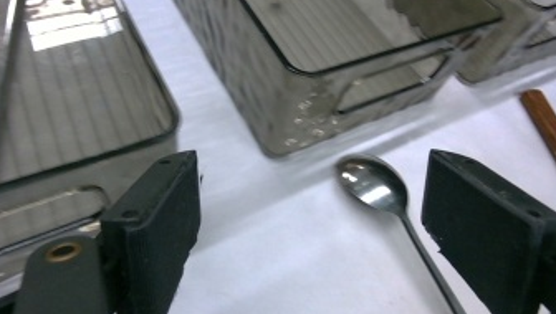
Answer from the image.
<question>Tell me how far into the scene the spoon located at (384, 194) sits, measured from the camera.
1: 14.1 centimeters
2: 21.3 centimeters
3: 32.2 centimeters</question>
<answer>2: 21.3 centimeters</answer>
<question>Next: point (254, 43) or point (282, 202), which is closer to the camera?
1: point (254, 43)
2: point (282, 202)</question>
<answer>1: point (254, 43)</answer>
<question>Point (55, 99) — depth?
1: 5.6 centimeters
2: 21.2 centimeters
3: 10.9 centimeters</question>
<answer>2: 21.2 centimeters</answer>
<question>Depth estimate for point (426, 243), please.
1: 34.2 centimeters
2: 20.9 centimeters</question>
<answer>2: 20.9 centimeters</answer>
